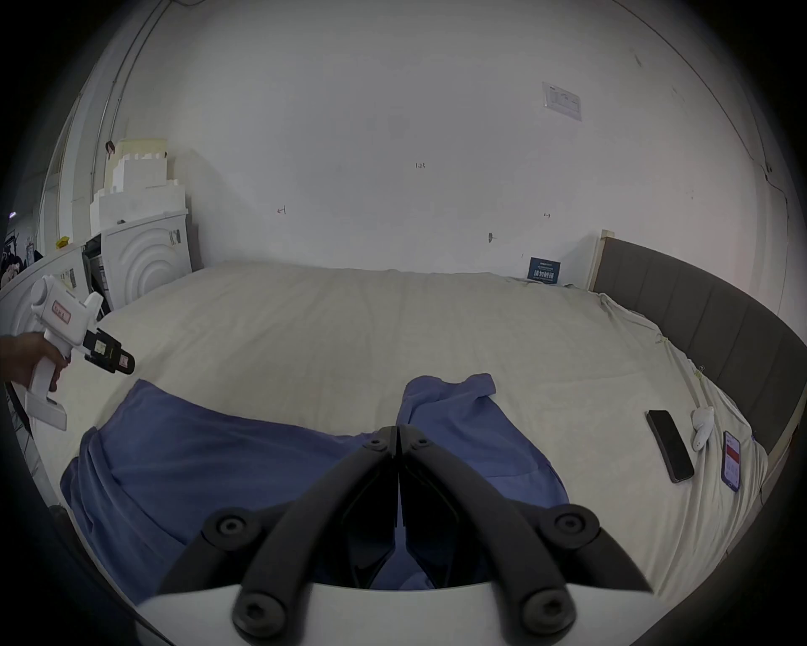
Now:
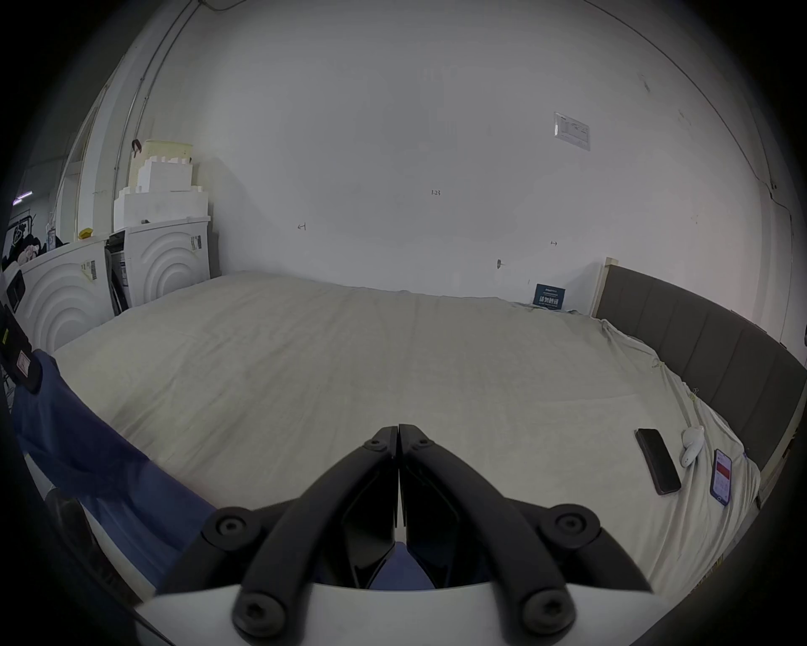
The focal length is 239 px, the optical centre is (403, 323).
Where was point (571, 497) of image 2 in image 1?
[585, 492]
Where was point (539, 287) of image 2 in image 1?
[533, 260]
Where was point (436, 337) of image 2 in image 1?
[426, 316]
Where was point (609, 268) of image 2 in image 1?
[605, 240]
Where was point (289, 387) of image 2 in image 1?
[263, 380]
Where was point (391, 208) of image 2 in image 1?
[373, 185]
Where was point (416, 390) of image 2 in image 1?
[405, 376]
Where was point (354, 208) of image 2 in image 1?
[335, 187]
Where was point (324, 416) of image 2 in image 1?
[301, 412]
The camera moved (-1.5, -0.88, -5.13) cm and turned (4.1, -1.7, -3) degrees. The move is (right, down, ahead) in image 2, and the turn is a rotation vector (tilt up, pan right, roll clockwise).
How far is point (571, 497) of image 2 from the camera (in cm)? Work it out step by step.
Same point in image 1: (585, 492)
Lens distortion: too large to triangulate
Estimated depth ≈ 21.3 cm
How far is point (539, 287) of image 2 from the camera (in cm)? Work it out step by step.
Same point in image 1: (533, 260)
Lens distortion: too large to triangulate
Estimated depth ≈ 107.8 cm
